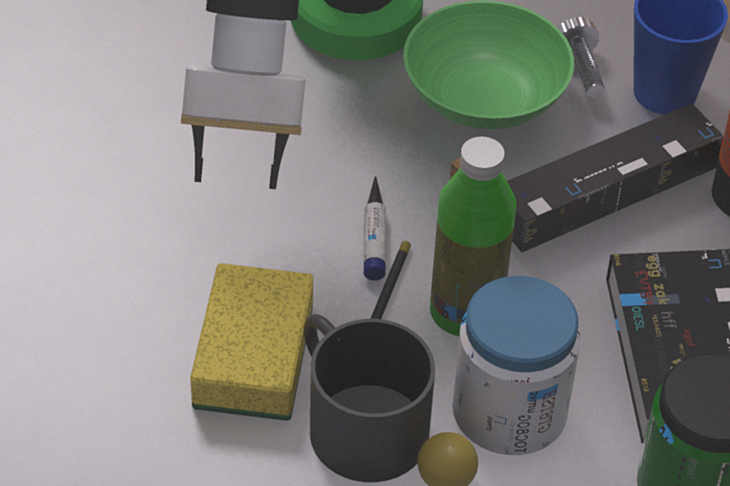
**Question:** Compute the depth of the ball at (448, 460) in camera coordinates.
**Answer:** 1.40 m.

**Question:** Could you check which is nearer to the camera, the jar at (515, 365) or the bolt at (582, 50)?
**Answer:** The jar.

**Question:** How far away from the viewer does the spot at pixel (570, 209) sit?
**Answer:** 1.58 m.

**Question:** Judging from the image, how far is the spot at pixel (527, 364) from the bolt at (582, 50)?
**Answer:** 0.41 m.

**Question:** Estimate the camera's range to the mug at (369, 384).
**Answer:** 1.49 m.

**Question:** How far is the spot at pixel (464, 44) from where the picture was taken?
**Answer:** 1.72 m.

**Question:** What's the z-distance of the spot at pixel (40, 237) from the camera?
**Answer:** 1.58 m.

